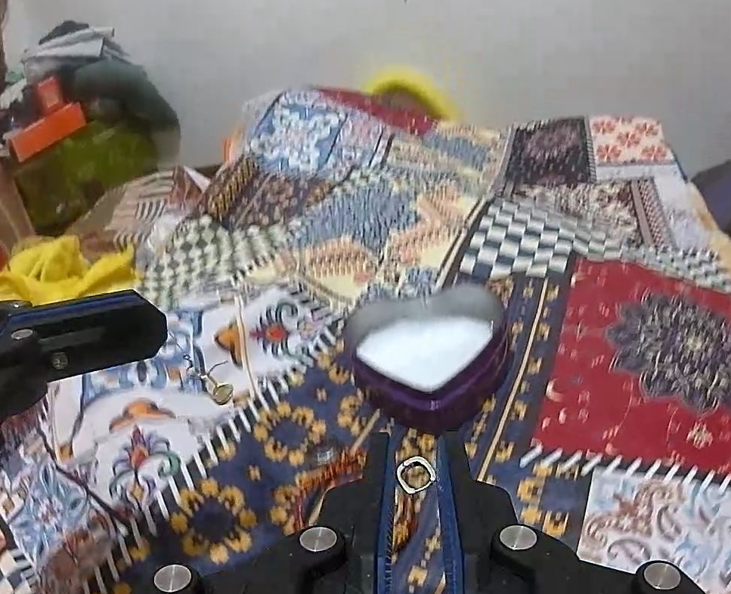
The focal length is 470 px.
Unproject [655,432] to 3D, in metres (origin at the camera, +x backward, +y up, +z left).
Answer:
(-0.197, -0.067, -0.147)

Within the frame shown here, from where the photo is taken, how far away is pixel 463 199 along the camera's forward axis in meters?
0.443

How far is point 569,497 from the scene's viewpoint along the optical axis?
18.2 centimetres

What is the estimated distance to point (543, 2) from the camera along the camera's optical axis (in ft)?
3.624

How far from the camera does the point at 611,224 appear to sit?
499 mm

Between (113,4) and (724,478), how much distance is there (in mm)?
2138

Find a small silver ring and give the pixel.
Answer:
(417,475)

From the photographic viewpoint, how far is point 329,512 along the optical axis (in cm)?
8.7

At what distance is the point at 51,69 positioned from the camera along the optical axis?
127.3 centimetres

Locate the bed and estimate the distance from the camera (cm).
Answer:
[648, 348], 24.9 cm

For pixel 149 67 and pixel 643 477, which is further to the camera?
pixel 149 67

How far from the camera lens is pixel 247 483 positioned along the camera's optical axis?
0.726ft

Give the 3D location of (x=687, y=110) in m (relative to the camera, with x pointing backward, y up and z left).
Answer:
(-1.135, 0.619, -0.993)

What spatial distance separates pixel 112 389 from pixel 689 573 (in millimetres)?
323

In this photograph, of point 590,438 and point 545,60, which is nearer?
point 590,438

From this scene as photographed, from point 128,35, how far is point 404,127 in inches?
57.29

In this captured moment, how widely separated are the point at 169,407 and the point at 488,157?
64.9cm

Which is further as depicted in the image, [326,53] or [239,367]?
[326,53]

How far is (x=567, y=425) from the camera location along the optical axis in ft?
0.720
